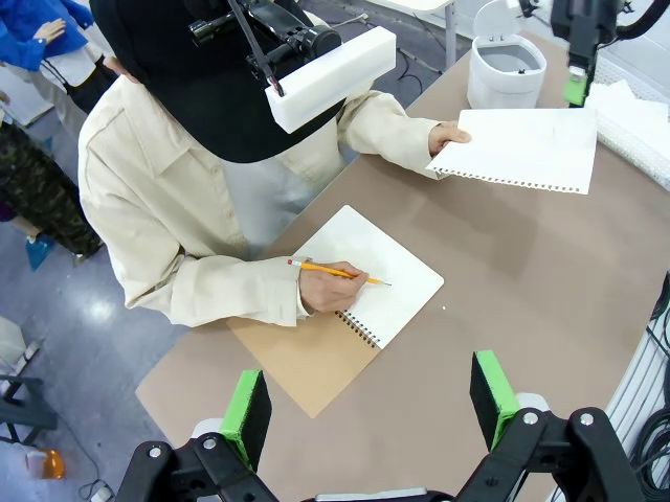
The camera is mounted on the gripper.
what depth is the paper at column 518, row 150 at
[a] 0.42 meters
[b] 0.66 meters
a
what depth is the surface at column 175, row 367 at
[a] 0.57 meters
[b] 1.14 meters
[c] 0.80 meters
a
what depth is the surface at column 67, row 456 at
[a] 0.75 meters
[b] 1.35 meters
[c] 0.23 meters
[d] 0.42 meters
b
